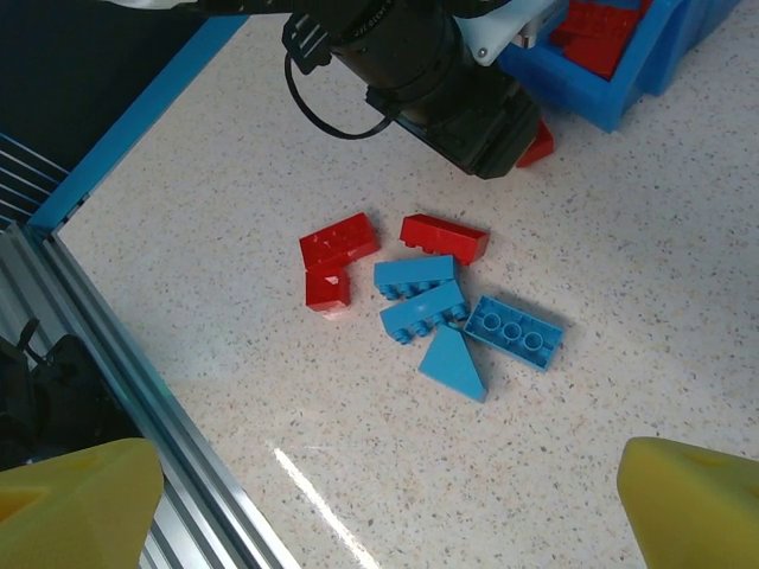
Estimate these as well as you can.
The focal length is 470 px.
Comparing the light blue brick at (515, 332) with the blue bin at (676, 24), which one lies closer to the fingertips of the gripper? The light blue brick
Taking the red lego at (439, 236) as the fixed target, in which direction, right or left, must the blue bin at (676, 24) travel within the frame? Left
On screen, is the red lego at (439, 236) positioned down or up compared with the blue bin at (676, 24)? Down
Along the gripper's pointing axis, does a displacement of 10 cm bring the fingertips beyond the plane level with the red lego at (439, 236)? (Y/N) N
